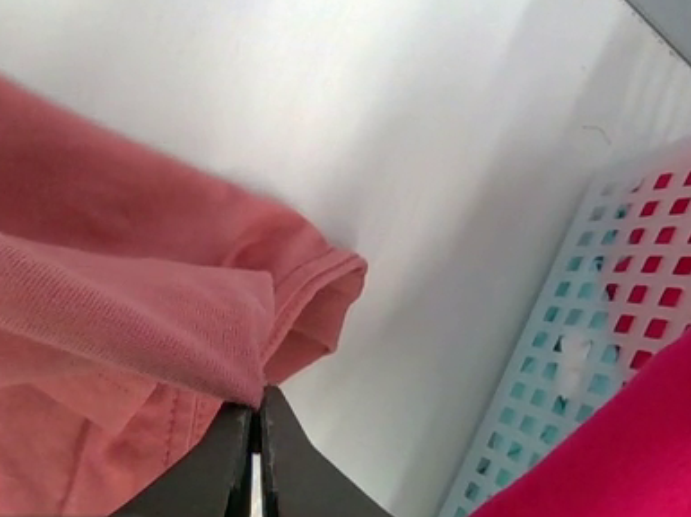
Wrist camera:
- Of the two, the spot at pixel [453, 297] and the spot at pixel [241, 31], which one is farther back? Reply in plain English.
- The spot at pixel [453, 297], by depth.
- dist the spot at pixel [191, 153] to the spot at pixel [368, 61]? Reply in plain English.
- That's roughly 7.1 centimetres.
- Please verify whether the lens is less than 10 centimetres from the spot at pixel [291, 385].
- No
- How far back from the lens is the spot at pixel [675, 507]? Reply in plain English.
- Roughly 15.4 centimetres.
